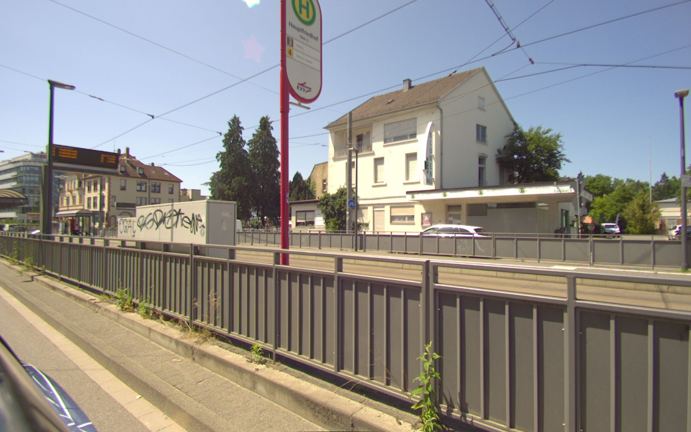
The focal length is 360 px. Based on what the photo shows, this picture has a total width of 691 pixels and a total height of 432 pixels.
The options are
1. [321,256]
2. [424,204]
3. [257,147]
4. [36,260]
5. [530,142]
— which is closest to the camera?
[36,260]

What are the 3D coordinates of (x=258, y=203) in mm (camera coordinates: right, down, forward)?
(-11343, -1532, 49650)

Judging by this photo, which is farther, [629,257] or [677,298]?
[629,257]

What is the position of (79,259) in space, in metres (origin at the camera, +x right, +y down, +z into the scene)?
(-4.82, 0.80, 6.63)

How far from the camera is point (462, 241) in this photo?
13.4m

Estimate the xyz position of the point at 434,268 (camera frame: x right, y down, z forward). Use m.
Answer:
(2.93, 1.61, 11.15)

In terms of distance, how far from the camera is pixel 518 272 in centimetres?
959

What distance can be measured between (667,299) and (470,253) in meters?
6.38

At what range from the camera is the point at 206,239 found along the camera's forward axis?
152 inches

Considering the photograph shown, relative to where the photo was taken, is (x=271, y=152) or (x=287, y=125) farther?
(x=271, y=152)

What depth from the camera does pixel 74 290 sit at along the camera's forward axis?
6.50m

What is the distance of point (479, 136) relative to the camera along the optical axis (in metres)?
32.7

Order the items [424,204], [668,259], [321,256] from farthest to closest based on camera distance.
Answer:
1. [424,204]
2. [321,256]
3. [668,259]

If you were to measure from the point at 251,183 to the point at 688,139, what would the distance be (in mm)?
45274

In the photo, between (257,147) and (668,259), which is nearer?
(668,259)

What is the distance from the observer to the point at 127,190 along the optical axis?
242 ft

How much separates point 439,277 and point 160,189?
81.5 meters

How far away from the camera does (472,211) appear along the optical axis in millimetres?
24235

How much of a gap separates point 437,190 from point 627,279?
15.6m

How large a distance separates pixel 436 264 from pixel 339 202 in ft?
67.2

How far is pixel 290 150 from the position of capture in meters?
3.37

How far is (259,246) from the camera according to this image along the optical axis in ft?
10.4

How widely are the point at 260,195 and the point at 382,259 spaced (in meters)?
39.5
